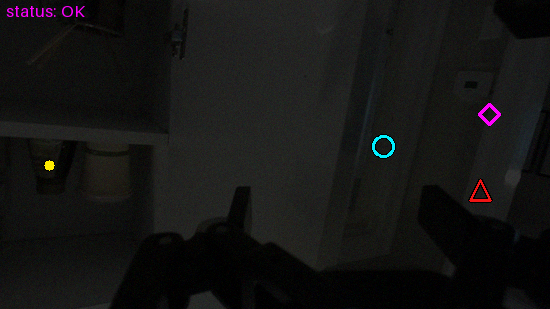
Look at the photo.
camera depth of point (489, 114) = 99.3 centimetres
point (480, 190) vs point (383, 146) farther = Point (383, 146)
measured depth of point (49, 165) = 50.4 centimetres
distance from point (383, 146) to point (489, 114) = 37.7 centimetres
